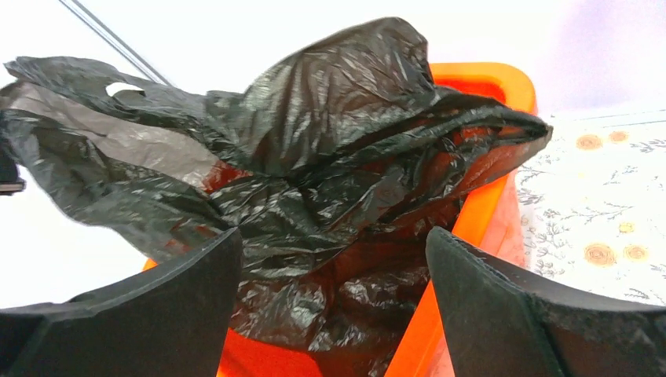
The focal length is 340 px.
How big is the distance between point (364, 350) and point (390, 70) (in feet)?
0.591

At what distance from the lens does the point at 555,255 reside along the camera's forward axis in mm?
499

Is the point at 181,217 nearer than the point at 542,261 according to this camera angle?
Yes

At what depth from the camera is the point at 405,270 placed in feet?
0.943

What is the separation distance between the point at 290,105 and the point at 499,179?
12.9 centimetres

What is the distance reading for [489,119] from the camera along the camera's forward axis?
0.593 ft

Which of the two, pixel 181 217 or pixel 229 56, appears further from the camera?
pixel 229 56

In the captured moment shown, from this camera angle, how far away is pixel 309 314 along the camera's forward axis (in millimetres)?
247

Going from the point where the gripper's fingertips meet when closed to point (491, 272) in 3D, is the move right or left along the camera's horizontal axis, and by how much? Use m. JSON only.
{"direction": "right", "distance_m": 0.043}

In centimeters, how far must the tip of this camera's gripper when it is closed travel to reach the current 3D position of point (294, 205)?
6.0

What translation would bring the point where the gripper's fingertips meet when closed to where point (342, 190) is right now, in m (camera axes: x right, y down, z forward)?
(0.006, -0.018, 0.052)

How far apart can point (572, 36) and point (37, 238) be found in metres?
1.008

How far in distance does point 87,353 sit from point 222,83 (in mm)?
845

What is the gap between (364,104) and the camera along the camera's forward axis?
0.599 ft

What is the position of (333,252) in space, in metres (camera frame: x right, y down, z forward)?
(0.001, 0.039, 0.213)

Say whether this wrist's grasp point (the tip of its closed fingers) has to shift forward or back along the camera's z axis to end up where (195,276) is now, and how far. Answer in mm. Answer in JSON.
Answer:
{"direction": "back", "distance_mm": 49}

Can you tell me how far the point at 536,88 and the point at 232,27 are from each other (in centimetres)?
57.2

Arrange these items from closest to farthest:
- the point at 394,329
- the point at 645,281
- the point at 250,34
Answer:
the point at 394,329 < the point at 645,281 < the point at 250,34

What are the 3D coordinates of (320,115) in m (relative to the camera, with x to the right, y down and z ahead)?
(-0.007, -0.040, 0.183)

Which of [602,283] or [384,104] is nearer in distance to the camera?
[384,104]

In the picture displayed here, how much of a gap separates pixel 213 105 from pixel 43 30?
0.772 metres

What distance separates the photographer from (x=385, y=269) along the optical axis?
29.3 centimetres

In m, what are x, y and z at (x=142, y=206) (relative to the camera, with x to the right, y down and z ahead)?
(-0.115, 0.010, 0.206)

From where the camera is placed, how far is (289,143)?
0.185 metres

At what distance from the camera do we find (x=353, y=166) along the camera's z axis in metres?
0.197

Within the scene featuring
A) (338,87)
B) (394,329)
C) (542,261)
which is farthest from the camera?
(542,261)

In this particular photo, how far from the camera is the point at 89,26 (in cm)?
75.4
